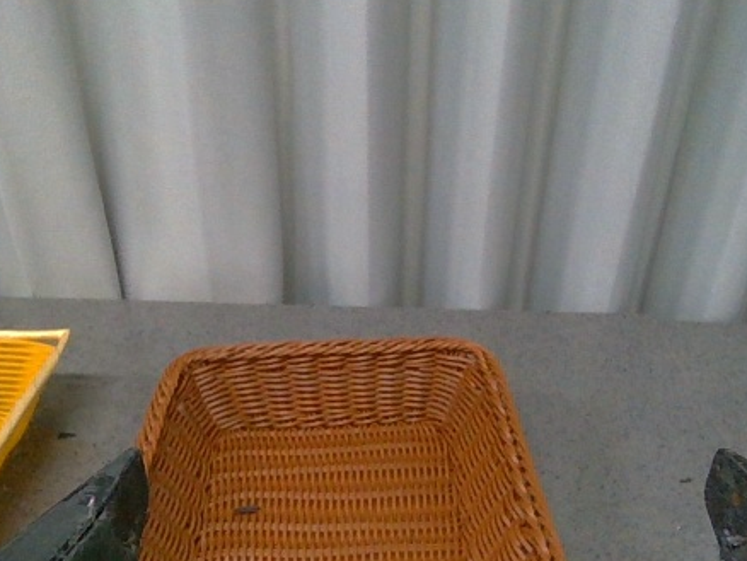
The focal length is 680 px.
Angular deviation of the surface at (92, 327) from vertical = 90°
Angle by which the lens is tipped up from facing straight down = 63°
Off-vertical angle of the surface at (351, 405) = 21°
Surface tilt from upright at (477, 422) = 25°
